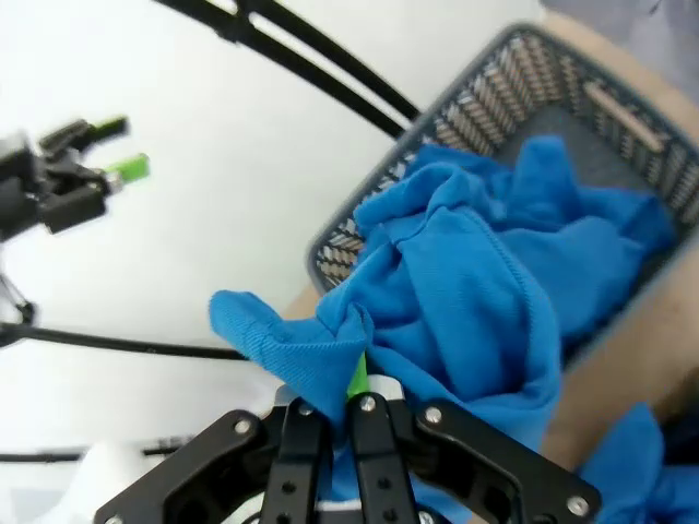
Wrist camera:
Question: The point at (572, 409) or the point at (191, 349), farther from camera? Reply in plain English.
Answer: The point at (191, 349) is the more distant one.

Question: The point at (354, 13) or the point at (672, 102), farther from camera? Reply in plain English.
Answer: The point at (354, 13) is the more distant one.

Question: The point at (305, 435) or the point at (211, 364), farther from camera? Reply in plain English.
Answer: The point at (211, 364) is the more distant one.

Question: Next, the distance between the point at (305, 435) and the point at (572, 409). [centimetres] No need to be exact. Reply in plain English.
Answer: 32 cm

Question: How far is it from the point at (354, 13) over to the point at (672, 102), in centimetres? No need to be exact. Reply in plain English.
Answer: Roughly 63 cm in a straight line.

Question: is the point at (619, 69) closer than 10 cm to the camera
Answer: nope

